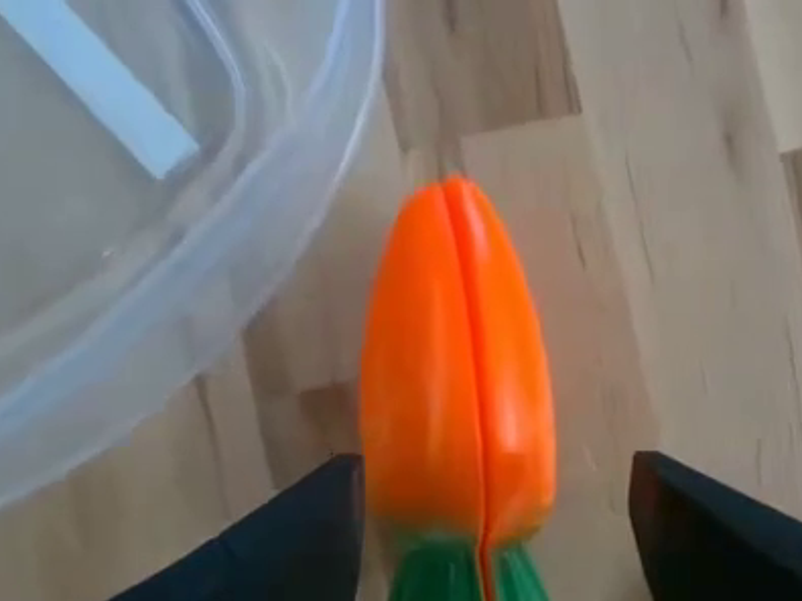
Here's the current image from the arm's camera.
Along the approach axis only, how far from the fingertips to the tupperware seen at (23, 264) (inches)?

1.9 inches

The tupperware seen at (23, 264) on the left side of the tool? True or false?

true

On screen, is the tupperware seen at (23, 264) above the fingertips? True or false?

true

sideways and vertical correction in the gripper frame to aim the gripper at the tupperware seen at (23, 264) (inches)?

4.1 inches left, then 1.0 inches up

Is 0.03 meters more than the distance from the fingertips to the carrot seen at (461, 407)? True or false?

true

